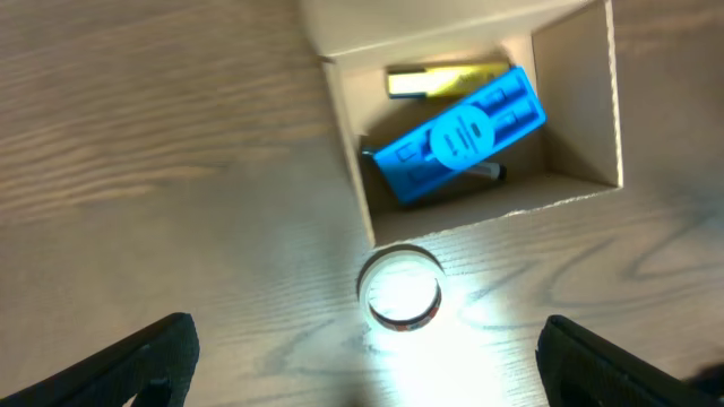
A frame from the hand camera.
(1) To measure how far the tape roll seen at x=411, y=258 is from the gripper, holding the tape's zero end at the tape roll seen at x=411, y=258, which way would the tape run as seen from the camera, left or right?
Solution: Left
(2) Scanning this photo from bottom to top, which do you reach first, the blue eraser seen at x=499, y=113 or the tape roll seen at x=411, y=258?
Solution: The tape roll
